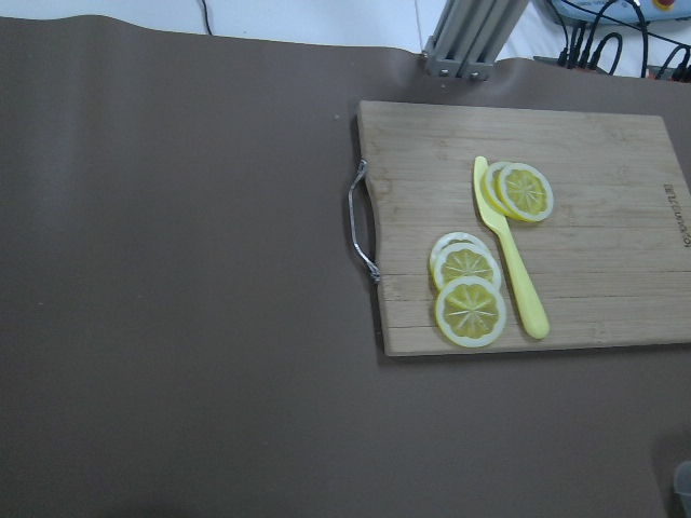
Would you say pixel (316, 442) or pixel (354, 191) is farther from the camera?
pixel (354, 191)
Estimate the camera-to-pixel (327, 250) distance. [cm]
43.1 cm
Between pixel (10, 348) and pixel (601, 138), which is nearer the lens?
pixel (10, 348)
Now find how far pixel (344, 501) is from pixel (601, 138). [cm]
42.0 cm
